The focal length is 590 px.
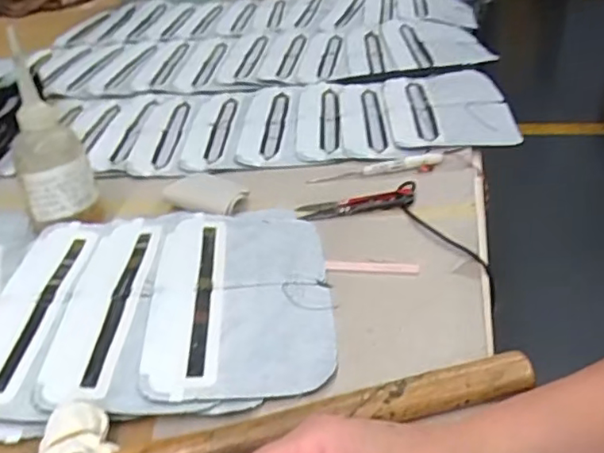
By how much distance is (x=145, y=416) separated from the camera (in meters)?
0.360

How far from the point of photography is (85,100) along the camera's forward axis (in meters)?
0.822

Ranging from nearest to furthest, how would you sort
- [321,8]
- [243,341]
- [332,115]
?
[243,341] < [332,115] < [321,8]

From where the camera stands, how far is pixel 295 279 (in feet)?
1.467

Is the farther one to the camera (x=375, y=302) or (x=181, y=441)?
(x=375, y=302)

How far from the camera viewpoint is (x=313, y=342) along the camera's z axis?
398mm

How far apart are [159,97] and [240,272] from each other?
423 millimetres

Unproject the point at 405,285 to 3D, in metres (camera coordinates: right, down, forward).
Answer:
(0.078, 0.044, 0.442)

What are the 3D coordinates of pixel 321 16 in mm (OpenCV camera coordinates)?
(34, -358, 997)

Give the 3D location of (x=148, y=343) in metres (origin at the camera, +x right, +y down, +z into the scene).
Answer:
(-0.105, 0.080, 0.400)

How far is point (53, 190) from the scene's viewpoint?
1.666 feet

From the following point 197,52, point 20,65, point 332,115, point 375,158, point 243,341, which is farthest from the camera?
point 197,52

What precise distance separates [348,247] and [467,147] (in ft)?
0.615

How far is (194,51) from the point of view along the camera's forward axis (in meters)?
0.933

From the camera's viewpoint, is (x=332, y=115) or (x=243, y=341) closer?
(x=243, y=341)

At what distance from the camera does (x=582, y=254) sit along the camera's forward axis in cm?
174.7

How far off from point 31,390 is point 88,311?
0.073 m

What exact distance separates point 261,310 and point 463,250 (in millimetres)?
163

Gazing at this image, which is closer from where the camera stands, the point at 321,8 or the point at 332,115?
the point at 332,115

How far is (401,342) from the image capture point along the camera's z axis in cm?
39.5

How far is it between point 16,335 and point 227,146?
12.28 inches

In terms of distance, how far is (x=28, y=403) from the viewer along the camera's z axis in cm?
37.1

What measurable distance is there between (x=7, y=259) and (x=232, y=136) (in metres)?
0.273
